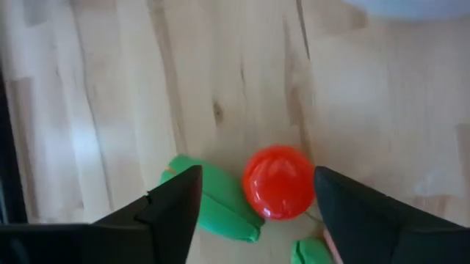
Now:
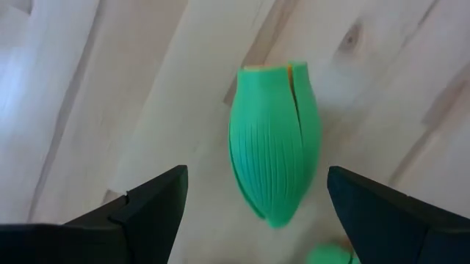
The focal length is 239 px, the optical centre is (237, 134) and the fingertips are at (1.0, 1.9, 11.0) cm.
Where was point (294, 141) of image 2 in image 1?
[211, 196]
